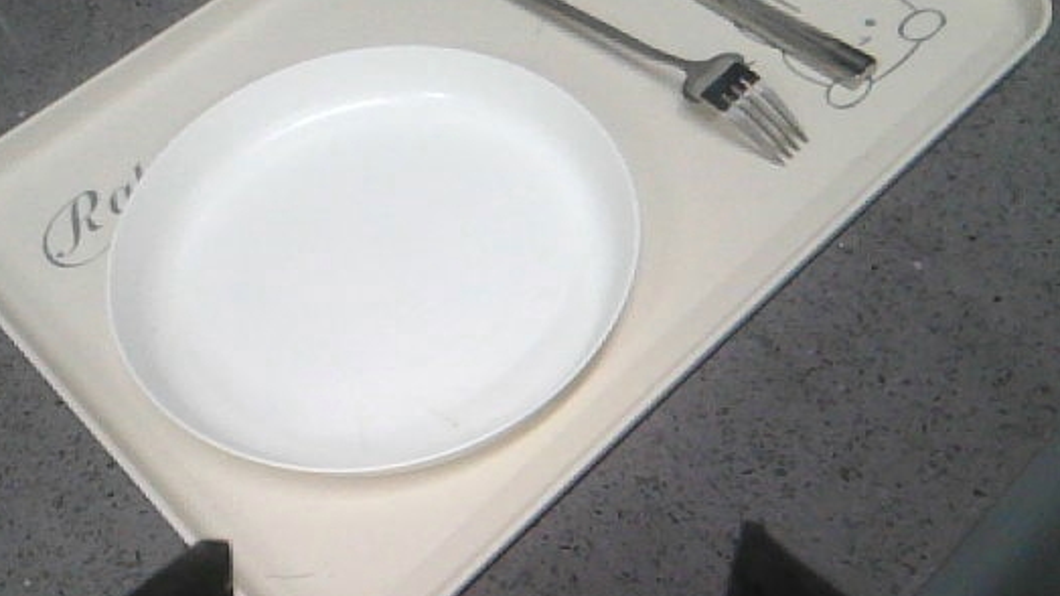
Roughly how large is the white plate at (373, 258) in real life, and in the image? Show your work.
Actual size ~ 18.7 cm
Edge pixels: (110, 259), (635, 259)
Size in pixels = 635 - 110 = 525 px
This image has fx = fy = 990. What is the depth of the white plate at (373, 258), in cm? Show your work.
Depth = focal length * actual size / size in pixels = 990 * 18.7 / 525 = 35.3 cm
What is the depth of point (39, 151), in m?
0.407
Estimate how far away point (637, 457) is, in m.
0.314
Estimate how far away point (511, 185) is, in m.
0.375
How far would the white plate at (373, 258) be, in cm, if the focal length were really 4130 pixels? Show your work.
Depth = focal length * actual size / size in pixels = 4130 * 18.7 / 525 = 147.1 cm
